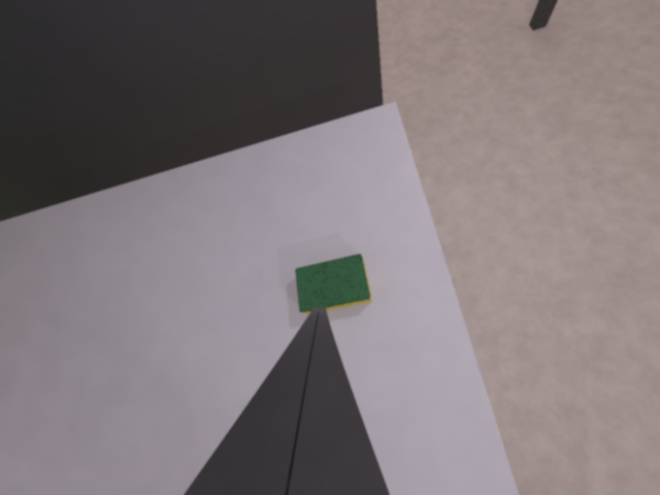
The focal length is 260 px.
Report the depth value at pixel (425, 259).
Approximately 0.346 m

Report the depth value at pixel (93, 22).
Approximately 0.462 m

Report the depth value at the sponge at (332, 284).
Approximately 0.337 m

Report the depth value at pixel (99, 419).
Approximately 0.381 m

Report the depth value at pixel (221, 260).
Approximately 0.426 m

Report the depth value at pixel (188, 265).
Approximately 0.438 m

